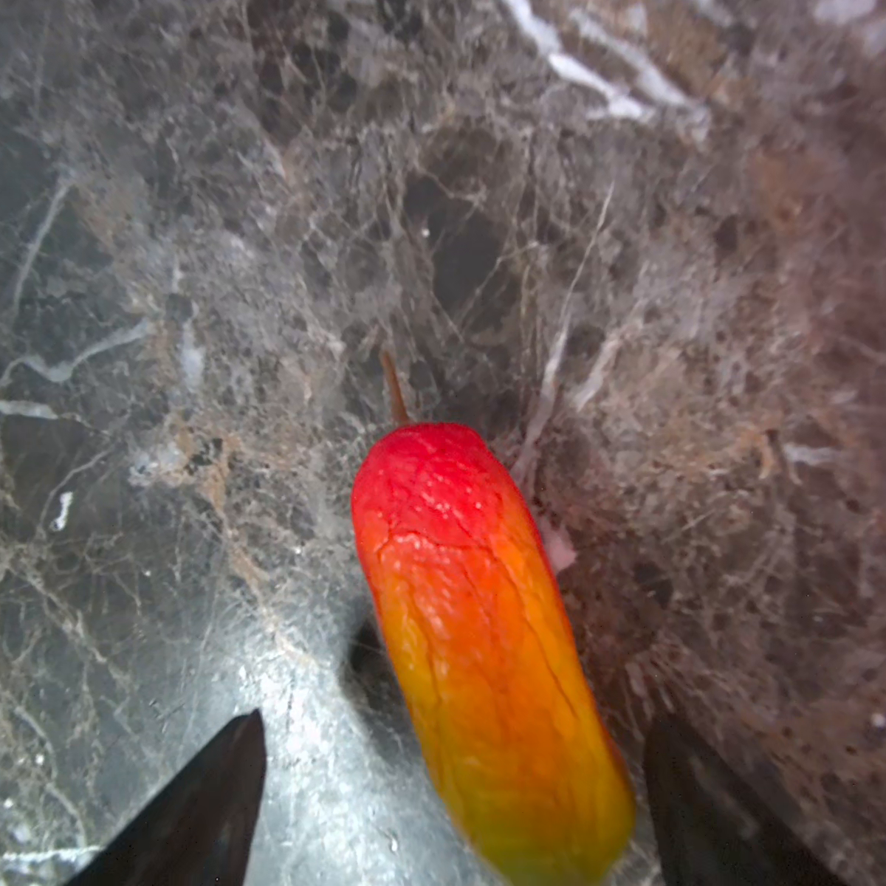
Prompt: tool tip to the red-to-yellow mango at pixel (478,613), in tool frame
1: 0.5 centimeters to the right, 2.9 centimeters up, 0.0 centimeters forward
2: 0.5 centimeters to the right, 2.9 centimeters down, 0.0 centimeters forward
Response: 1: 0.5 centimeters to the right, 2.9 centimeters up, 0.0 centimeters forward

